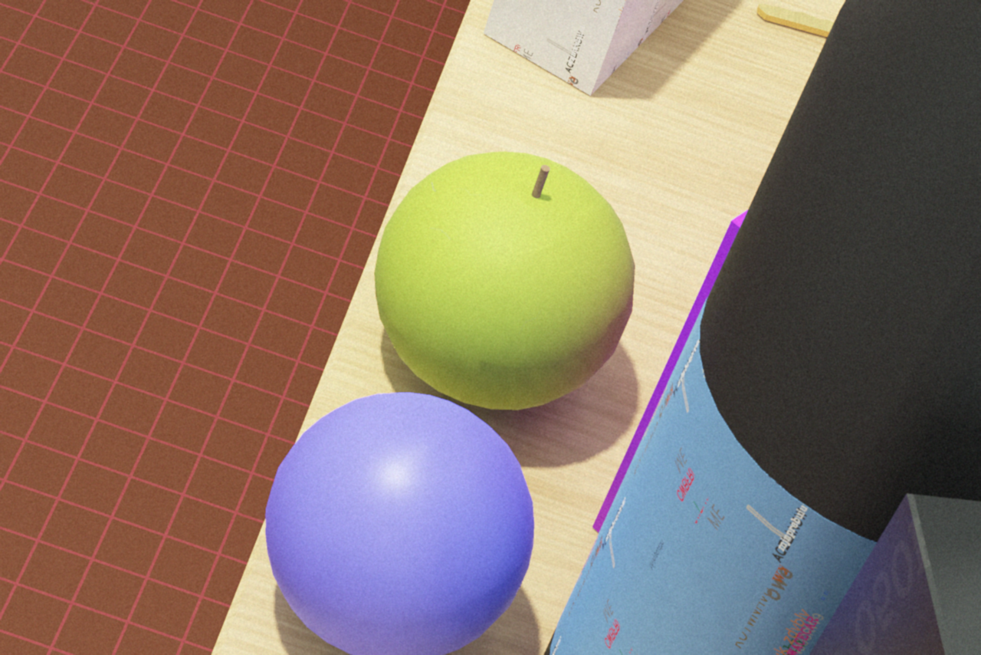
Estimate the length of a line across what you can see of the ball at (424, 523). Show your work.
Actual size ≈ 6.5 cm
Edge pixels: (265, 523), (533, 523)
Size in the image = 533 − 265 = 268 px
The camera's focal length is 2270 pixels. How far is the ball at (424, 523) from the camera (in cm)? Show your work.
Depth = focal length × actual size ÷ size in the image = 2270 × 6.5 ÷ 268 = 55.1 cm
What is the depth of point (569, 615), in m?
0.525
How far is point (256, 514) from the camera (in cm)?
180.0
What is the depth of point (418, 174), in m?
0.701
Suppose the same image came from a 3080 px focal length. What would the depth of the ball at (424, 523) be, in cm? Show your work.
Depth = focal length × actual size ÷ size in the image = 3080 × 6.5 ÷ 268 = 74.7 cm
